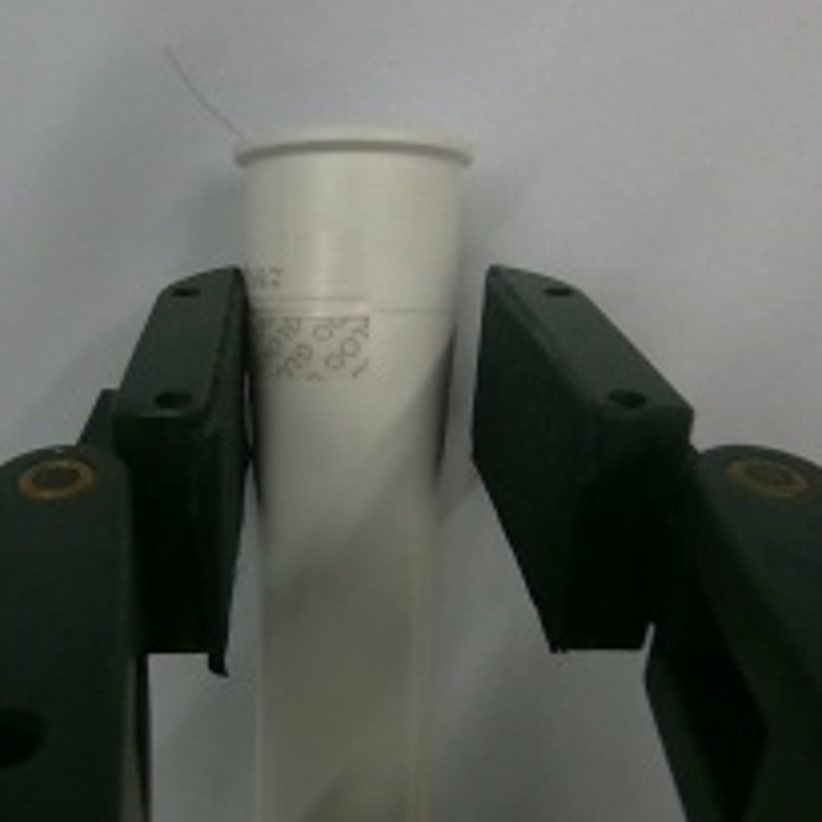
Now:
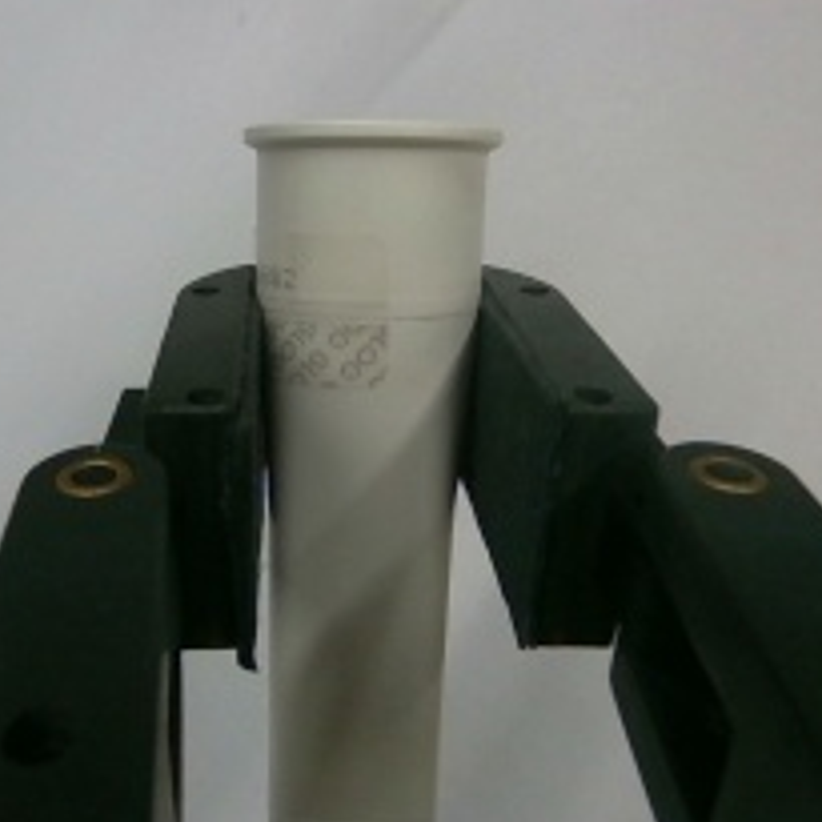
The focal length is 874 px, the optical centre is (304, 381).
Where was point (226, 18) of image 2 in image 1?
out of view
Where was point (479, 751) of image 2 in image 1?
hidden
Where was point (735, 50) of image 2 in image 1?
out of view
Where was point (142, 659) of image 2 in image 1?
on the gripper
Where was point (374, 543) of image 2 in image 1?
moved
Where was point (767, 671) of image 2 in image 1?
on the gripper
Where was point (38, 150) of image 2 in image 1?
out of view
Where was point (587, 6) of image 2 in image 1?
out of view
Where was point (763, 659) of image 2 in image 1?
on the gripper
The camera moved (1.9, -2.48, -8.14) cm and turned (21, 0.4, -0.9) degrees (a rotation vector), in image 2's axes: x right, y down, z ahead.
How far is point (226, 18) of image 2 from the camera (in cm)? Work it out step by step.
Match in image 1: out of view, so can't triangulate
Depth by eye ≈ 24.8 cm
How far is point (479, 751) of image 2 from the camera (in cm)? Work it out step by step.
Match in image 1: hidden, so can't triangulate
Depth by eye ≈ 18.3 cm
